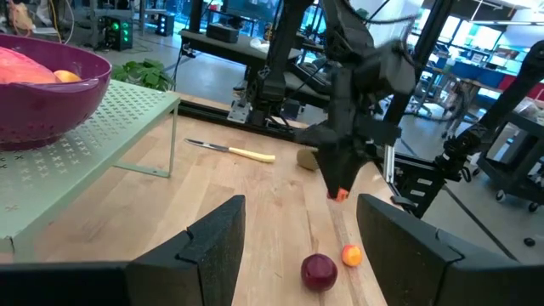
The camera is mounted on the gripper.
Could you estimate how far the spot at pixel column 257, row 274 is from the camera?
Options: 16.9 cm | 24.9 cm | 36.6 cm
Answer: 36.6 cm
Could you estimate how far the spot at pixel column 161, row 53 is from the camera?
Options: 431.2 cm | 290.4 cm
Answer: 431.2 cm
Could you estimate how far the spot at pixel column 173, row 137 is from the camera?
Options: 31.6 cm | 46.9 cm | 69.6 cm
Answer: 46.9 cm
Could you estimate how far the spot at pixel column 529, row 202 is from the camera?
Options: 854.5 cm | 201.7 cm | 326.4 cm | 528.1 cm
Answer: 326.4 cm
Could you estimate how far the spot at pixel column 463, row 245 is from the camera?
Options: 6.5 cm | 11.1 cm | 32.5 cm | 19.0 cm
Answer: 6.5 cm
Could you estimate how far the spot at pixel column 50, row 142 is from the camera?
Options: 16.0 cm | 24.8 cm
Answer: 24.8 cm
